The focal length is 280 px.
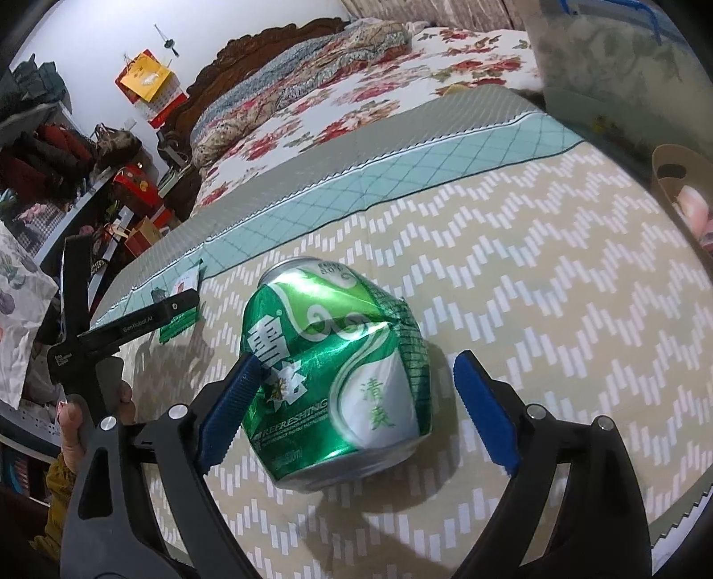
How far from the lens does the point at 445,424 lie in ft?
0.370

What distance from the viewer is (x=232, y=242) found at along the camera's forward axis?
0.305 metres

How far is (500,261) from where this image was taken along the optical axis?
0.491 ft

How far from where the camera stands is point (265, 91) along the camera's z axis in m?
1.280

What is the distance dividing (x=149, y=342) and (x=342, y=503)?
0.295m

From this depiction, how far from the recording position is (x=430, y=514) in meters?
0.089

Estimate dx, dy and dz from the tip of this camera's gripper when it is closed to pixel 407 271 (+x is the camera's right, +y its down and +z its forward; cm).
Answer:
(3.1, -4.6, 4.4)

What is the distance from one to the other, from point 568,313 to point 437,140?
0.756 ft

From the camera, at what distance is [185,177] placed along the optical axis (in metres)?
1.512

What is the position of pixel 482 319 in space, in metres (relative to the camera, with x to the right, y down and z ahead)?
(0.067, 0.018, 0.135)

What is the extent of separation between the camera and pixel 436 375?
0.129 meters

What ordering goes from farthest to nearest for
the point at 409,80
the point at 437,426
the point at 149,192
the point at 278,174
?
the point at 149,192 > the point at 409,80 > the point at 278,174 > the point at 437,426

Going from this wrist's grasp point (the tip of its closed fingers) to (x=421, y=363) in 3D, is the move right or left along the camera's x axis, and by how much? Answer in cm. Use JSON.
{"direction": "right", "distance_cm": 2.5}

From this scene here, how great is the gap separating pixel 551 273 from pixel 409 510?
0.481ft

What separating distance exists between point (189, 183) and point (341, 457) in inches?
79.42

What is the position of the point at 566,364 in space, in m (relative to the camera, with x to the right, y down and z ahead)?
(0.102, 0.038, 0.101)

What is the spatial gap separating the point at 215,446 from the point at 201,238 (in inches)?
14.77

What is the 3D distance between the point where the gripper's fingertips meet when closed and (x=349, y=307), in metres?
0.033

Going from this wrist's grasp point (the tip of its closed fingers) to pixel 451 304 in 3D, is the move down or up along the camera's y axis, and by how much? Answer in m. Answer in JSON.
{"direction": "up", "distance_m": 0.026}

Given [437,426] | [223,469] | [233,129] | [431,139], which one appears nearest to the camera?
[437,426]

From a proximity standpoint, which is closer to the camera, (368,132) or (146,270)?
(368,132)

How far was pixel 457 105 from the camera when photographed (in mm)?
302

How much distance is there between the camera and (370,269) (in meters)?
0.187

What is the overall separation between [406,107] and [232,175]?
570mm

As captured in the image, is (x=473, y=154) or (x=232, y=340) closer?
(x=232, y=340)

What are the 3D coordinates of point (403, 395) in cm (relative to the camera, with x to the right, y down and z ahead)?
(1.6, 3.8, 9.0)

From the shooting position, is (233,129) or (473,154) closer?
(473,154)
